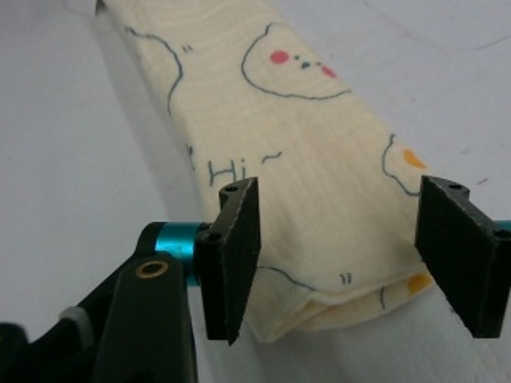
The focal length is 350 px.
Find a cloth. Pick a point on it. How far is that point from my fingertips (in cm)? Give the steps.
Where the fingertips would meet: at (330, 211), depth ≈ 11.2 cm
Cloth: at (272, 118), depth ≈ 15.0 cm
Ahead = object depth - fingertip depth = 15.0 - 11.2 = 3.8 cm
Right of the fingertips ≈ -2.2 cm
Down from the fingertips ≈ -3.8 cm
Distance = √(ahead² + right² + down²) = √(3.8² + (-2.2)² + (-3.8)²) = 5.8 cm
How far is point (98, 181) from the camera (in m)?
0.148
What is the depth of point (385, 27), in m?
0.185
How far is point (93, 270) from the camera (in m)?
0.125
